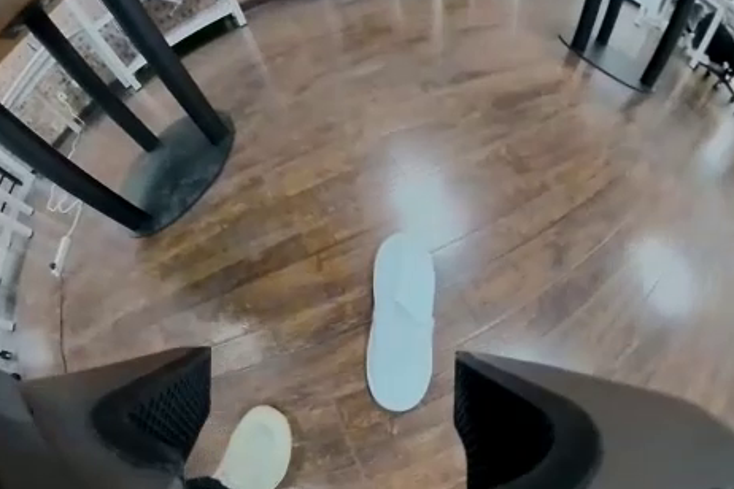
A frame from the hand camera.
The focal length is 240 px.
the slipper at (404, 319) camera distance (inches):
15.7
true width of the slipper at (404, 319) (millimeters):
108
